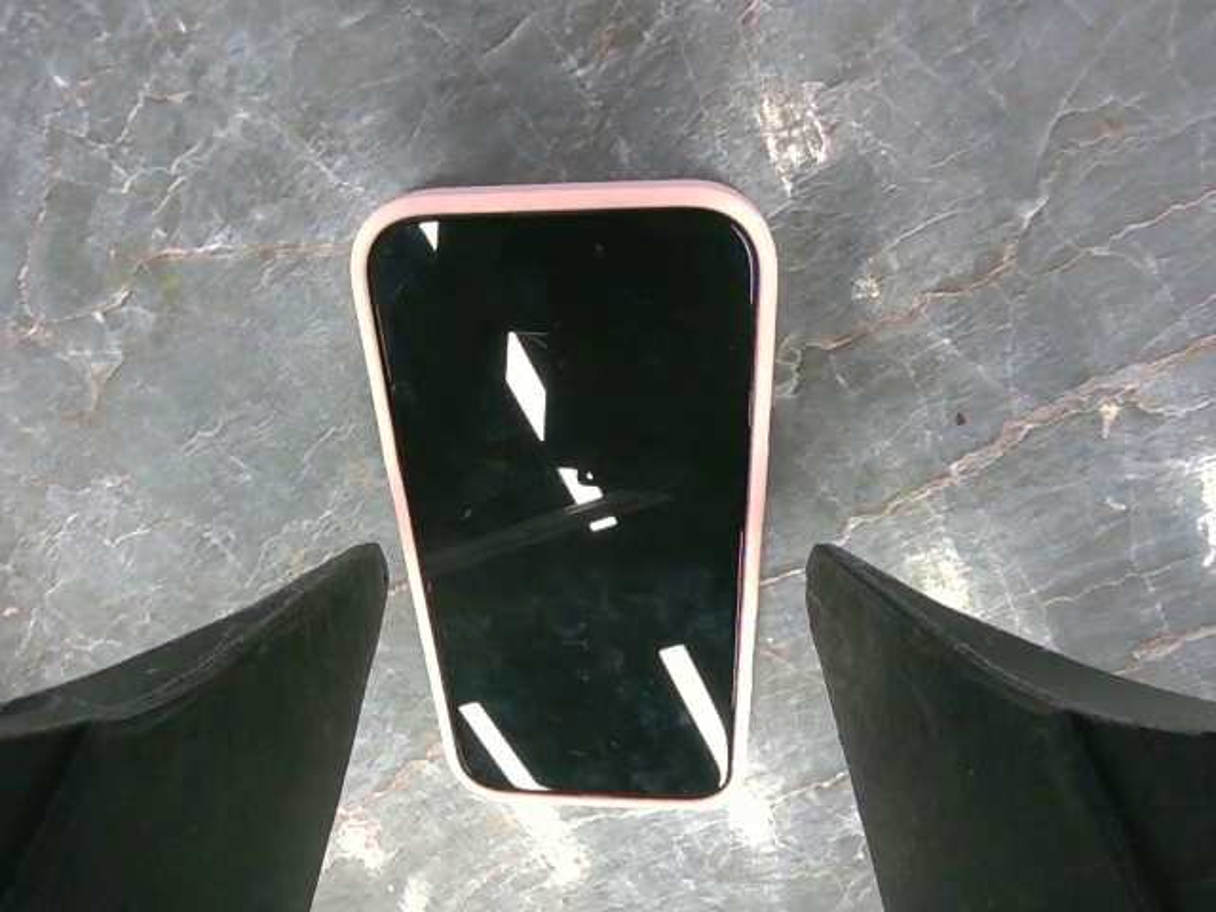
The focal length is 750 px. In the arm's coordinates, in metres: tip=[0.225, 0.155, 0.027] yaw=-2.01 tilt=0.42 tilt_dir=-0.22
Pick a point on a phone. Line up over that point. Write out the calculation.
Phone: pixel (567, 337)
Where the gripper would land: (598, 542)
Error right in the picture ≈ -0.005 m
Error up in the picture ≈ 0.044 m
Picture right, in the arm's axes = (cos(yaw), sin(yaw)) = (cos(-2.01), sin(-2.01)) = (-0.425, -0.905)
Picture up, in the arm's axes = (-sin(yaw), cos(yaw)) = (0.905, -0.425)
Move = error right × picture right + error up × picture up = -0.005 × (-0.425, -0.905) + 0.044 × (0.905, -0.425) = (0.042, -0.014) m
New position = tip + move = (0.225, 0.155) + (0.042, -0.014) = (0.267, 0.141) m
Distance to move = √(0.042² + (-0.014)²) = 0.044 m
Lined up already (within 0.02 m)? 0.044 ≥ 0.02, so no
